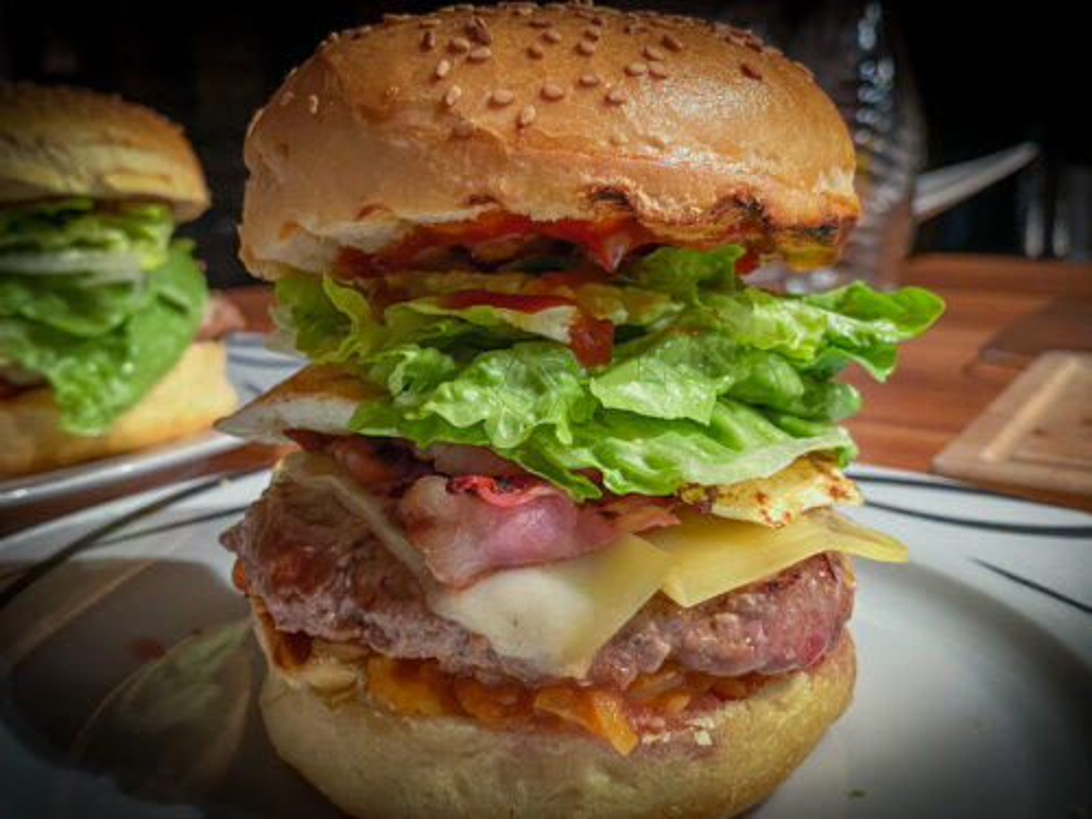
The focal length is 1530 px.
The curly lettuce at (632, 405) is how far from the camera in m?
0.270
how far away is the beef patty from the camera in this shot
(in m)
0.270
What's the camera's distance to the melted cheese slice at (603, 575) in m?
0.268
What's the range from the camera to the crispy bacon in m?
0.267
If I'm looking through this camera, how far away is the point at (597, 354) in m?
0.278
